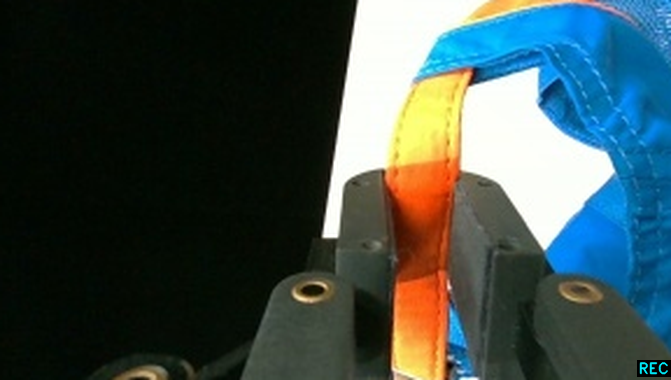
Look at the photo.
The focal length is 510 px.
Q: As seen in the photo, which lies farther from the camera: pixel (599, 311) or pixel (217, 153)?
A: pixel (217, 153)
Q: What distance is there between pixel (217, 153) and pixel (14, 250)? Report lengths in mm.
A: 443
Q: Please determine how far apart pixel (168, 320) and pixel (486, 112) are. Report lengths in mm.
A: 1023
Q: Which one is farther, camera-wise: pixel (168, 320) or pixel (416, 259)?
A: pixel (168, 320)
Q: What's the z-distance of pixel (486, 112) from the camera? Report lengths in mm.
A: 438
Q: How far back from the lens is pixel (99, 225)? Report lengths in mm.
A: 1111
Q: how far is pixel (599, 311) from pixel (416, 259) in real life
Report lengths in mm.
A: 54
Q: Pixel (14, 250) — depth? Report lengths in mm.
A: 1036
